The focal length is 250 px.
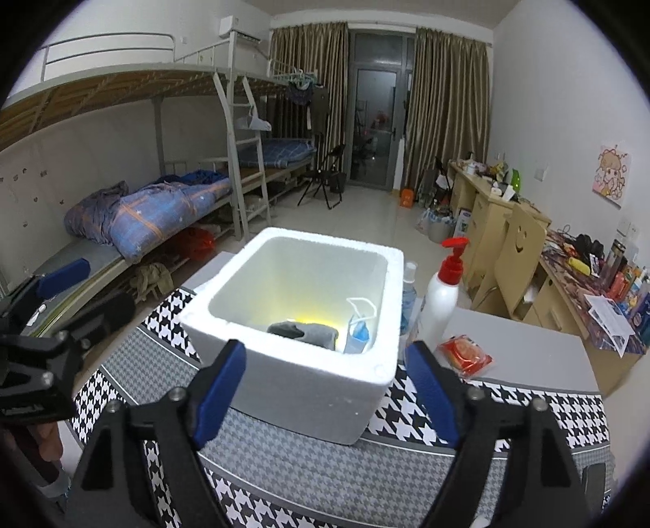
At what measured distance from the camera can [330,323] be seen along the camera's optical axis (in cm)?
35.1

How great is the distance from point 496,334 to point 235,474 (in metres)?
0.47

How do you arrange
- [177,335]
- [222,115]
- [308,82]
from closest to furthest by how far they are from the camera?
[177,335], [308,82], [222,115]

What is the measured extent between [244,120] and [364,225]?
156.3 cm

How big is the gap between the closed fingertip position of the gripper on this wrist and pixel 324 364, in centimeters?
3.3

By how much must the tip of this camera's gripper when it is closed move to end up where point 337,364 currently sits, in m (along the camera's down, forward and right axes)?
(0.020, 0.027, 0.007)

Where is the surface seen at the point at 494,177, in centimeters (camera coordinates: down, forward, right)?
(-104.4, 202.9, 177.8)

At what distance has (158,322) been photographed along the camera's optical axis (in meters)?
0.37

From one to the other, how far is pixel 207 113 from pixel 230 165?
1.35m

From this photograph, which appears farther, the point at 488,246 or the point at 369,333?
the point at 488,246

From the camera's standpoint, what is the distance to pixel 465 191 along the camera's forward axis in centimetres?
207.4

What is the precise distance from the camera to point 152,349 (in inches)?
12.65

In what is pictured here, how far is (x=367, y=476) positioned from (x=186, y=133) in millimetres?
3027

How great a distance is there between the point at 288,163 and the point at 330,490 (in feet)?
10.35

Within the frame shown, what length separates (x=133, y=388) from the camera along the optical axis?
25.7 cm

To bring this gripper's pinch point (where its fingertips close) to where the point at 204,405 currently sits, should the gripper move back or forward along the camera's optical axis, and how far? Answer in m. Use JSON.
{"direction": "back", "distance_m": 0.061}

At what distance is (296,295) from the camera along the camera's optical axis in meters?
0.34

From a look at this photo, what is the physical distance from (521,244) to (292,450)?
1142 mm

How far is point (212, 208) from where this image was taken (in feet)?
5.45

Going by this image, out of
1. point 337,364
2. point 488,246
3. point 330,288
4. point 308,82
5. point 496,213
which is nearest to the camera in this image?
point 337,364

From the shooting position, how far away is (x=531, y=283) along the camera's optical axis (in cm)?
79.7

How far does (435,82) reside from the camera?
2379 mm

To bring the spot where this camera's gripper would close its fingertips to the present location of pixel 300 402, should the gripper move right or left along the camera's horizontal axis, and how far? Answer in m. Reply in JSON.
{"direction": "left", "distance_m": 0.022}

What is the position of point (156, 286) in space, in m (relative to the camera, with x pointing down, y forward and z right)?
(0.063, 1.407, -1.145)

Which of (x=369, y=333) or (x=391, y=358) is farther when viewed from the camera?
(x=369, y=333)

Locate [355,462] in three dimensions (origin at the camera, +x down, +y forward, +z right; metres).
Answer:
(0.209, 0.222, 0.034)

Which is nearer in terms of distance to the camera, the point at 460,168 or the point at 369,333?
the point at 369,333
